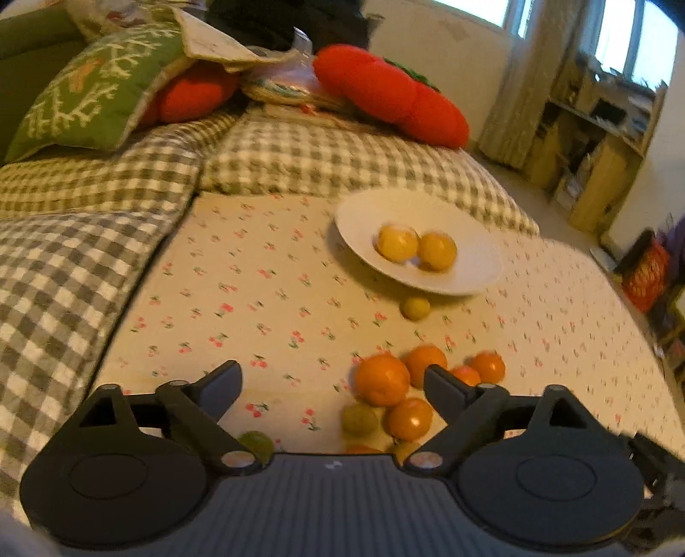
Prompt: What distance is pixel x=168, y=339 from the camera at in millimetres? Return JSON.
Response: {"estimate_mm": 260}

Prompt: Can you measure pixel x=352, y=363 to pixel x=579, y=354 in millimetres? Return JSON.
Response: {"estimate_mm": 317}

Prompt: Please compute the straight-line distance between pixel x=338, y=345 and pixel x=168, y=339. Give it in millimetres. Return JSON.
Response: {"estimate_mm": 157}

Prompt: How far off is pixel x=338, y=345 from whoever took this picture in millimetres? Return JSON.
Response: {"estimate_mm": 288}

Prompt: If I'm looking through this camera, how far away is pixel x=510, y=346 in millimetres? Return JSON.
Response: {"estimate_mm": 314}

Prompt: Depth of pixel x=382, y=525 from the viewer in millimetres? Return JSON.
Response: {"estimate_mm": 41}

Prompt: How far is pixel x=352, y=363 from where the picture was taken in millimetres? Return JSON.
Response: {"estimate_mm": 276}

